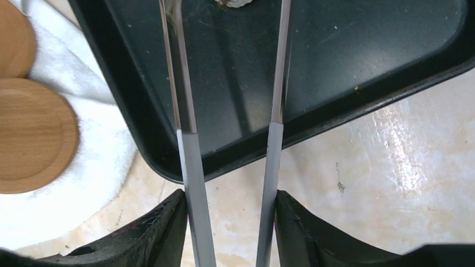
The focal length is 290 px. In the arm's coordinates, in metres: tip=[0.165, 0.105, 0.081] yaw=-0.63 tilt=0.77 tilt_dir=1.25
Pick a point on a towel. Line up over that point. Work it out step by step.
Towel: pixel (11, 221)
Spot straight below the gripper: (261, 169)
Gap right in the image ≈ -0.211 m
Gap up in the image ≈ -0.052 m
Image right, in the arm's axes = (cos(yaw), sin(yaw)) = (cos(-0.63), sin(-0.63)) = (0.808, -0.589)
Image up, in the arm's axes = (-sin(yaw), cos(yaw)) = (0.589, 0.808)
Move = gap right × image right + gap up × image up = -0.211 × (0.808, -0.589) + (-0.052) × (0.589, 0.808) = (-0.201, 0.082) m
Goal = tip + move = (0.165, 0.105) + (-0.201, 0.082) = (-0.036, 0.187) m
Distance to move = √((-0.201)² + 0.082²) = 0.217 m
Lined up before moving (within 0.02 m)? 0.217 ≥ 0.02, so no
